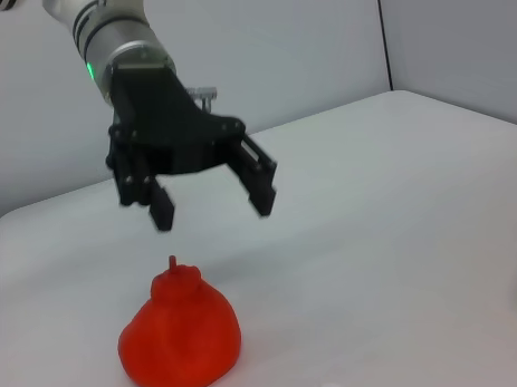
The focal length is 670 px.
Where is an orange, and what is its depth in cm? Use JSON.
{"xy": [179, 339], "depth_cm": 44.5}
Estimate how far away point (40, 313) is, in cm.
60.8
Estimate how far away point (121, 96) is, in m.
0.45
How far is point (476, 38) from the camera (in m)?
0.80
